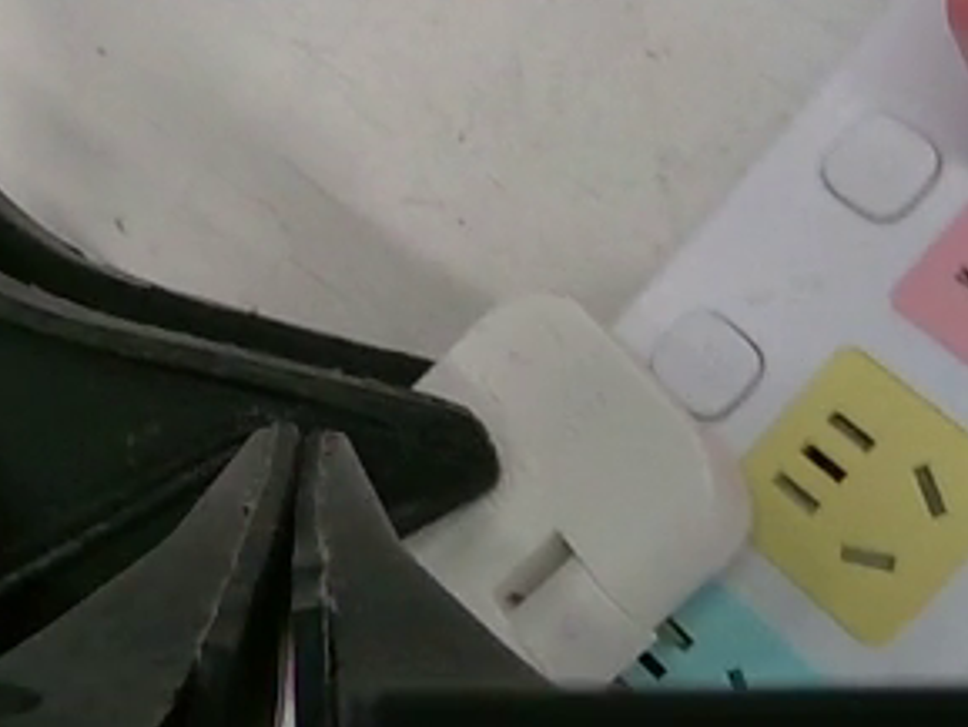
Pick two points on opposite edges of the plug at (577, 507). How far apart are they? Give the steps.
Physical span ≈ 5.5 cm
Endpoints: (433, 371), (679, 603)
Span in pixels = √((679 − 433)² + (603 − 371)²) = 338 px
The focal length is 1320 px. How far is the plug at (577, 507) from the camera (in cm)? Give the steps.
Distance from the camera = focal length × physical span / span in pixels = 1320 × 5.5 / 338 = 21.5 cm
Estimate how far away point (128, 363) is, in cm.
19.2
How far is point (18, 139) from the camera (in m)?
0.33
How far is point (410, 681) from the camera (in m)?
0.08
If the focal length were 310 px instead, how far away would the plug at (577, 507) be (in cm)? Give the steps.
Distance from the camera = focal length × physical span / span in pixels = 310 × 5.5 / 338 = 5.0 cm
